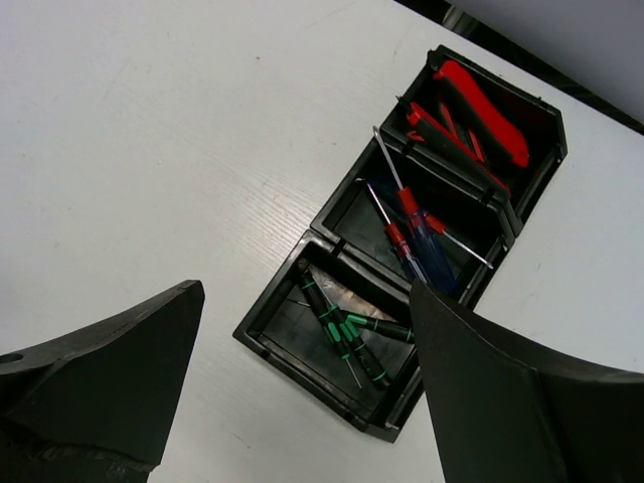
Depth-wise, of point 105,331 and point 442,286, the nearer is point 105,331.
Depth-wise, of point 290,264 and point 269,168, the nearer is point 290,264.
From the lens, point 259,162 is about 18.4 inches away.
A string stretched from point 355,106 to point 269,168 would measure 5.2 inches.
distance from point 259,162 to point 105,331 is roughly 15.5 inches
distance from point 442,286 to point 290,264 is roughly 6.4 inches
